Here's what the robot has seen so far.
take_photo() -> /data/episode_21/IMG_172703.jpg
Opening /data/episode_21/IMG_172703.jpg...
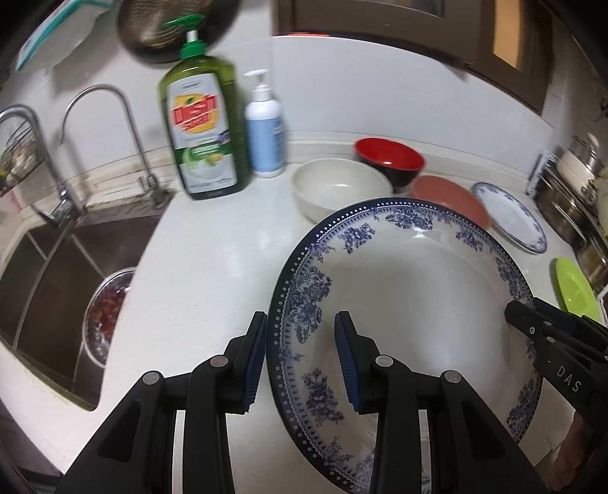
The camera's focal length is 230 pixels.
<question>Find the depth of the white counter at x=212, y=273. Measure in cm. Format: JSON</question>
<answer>{"result_cm": 25.0}</answer>
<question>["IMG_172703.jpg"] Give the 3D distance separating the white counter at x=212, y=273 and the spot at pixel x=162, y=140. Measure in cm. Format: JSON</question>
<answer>{"result_cm": 32.0}</answer>
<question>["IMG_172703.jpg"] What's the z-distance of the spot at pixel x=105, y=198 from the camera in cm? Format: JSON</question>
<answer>{"result_cm": 38.0}</answer>
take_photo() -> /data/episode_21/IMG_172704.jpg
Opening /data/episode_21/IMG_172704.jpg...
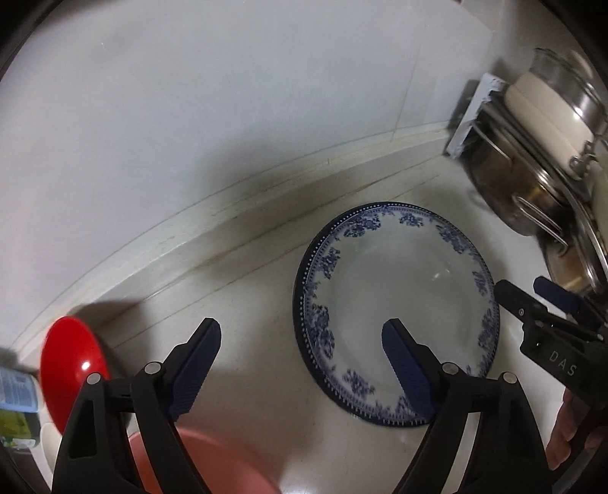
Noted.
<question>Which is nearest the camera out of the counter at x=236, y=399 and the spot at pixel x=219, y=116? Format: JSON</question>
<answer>{"result": "spot at pixel x=219, y=116"}</answer>
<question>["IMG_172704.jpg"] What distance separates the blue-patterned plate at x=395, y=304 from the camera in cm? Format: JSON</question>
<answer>{"result_cm": 19.5}</answer>
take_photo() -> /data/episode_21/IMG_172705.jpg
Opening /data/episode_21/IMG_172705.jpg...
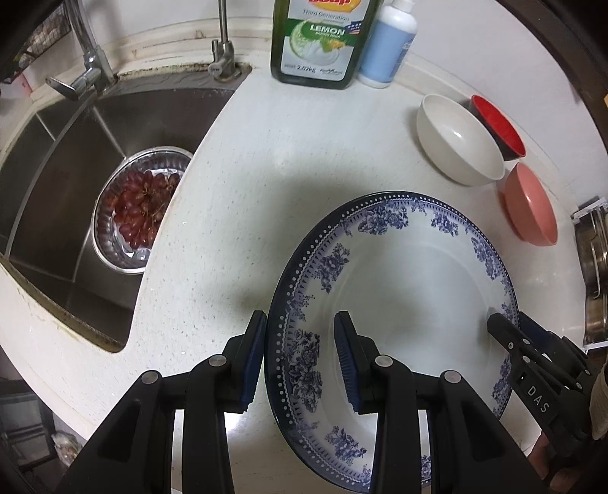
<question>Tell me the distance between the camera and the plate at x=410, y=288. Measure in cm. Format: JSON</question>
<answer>{"result_cm": 15.2}</answer>
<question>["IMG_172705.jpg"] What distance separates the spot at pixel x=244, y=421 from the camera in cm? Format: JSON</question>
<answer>{"result_cm": 13.4}</answer>
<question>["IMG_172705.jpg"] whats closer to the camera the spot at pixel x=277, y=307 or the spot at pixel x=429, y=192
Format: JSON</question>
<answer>{"result": "spot at pixel x=277, y=307"}</answer>
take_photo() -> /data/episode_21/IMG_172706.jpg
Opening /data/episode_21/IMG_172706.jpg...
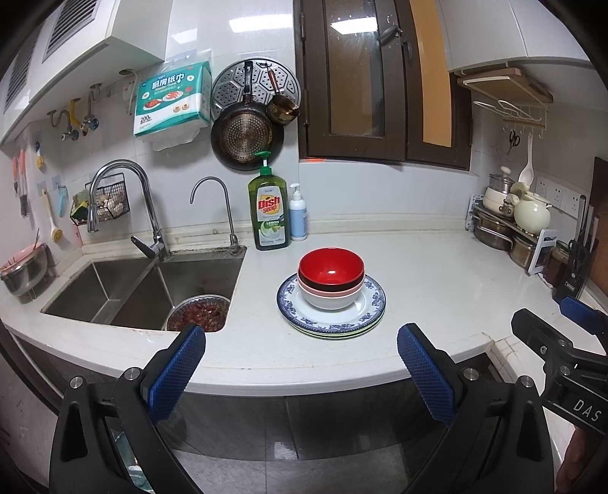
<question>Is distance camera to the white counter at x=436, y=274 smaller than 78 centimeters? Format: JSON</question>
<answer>{"result": true}</answer>
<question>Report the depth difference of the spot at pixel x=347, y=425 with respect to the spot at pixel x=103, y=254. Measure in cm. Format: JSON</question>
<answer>{"result_cm": -27.6}</answer>
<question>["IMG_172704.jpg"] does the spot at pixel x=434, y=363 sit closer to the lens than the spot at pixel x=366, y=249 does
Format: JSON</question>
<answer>{"result": true}</answer>
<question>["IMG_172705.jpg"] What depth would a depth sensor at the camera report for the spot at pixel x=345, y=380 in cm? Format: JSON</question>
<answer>{"result_cm": 8.6}</answer>
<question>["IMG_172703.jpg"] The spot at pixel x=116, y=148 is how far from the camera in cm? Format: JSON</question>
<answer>{"result_cm": 34.3}</answer>
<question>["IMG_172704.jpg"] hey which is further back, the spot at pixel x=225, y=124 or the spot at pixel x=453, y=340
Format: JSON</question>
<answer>{"result": "spot at pixel x=453, y=340"}</answer>
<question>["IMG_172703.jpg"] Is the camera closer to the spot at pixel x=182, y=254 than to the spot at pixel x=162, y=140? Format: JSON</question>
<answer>{"result": true}</answer>
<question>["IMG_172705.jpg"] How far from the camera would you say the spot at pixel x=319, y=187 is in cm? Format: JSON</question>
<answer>{"result_cm": 19.2}</answer>
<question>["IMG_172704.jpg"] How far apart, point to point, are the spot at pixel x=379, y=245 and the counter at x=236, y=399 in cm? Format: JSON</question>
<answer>{"result_cm": 19.0}</answer>
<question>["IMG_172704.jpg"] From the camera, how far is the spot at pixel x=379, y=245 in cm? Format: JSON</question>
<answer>{"result_cm": 22.0}</answer>
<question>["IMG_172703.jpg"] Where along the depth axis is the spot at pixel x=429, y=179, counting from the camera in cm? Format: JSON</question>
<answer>{"result_cm": 30.1}</answer>
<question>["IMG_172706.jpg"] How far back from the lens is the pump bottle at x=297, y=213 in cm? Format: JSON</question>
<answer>{"result_cm": 70.5}</answer>
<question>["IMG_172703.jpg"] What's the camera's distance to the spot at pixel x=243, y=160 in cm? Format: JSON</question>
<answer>{"result_cm": 32.7}</answer>
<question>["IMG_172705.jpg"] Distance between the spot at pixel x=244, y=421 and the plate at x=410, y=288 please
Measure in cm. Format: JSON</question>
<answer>{"result_cm": 15.3}</answer>
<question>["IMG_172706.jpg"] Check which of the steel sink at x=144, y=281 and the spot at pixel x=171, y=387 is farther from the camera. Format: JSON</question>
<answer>{"result": "steel sink at x=144, y=281"}</answer>
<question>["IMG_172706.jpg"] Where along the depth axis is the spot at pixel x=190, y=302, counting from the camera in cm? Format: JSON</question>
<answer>{"result_cm": 70.9}</answer>
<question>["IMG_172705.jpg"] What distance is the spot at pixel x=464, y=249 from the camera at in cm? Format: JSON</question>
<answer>{"result_cm": 15.7}</answer>
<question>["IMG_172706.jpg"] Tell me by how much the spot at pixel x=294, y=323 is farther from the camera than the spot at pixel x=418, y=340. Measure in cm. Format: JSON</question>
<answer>{"result_cm": 30.4}</answer>
